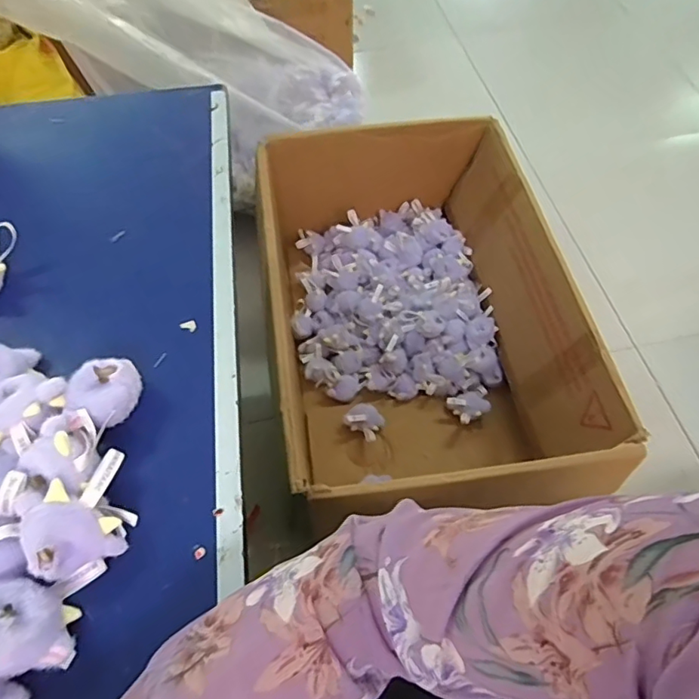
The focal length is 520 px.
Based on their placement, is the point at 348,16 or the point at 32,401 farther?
the point at 348,16

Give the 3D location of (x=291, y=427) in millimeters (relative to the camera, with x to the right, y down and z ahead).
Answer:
(-78, 106, 703)

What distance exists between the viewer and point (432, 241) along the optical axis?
1098mm

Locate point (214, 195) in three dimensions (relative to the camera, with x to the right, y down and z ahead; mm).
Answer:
(-146, -166, 562)

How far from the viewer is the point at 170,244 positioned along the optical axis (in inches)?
21.05

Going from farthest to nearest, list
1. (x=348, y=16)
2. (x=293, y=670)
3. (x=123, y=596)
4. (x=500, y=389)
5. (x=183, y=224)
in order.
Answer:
(x=348, y=16) → (x=500, y=389) → (x=183, y=224) → (x=123, y=596) → (x=293, y=670)

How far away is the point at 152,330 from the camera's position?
482mm

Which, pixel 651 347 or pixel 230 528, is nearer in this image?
pixel 230 528

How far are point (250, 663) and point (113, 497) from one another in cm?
17.7

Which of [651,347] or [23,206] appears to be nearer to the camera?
[23,206]

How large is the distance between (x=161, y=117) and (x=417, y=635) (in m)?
0.64

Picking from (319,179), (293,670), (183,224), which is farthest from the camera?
(319,179)

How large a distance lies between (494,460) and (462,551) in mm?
670

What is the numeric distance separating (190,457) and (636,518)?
1.044 ft

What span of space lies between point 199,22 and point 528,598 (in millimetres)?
1101

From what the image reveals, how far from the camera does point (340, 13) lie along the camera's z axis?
4.278ft

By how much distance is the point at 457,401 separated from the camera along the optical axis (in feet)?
3.18

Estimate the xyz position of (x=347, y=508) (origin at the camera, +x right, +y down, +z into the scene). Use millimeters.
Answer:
(-3, 222, 726)

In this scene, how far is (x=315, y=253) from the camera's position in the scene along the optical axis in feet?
3.78

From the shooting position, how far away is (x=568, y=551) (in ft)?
0.76

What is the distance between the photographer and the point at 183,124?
2.090 ft

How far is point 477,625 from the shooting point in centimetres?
25.7

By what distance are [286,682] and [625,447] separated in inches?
21.65
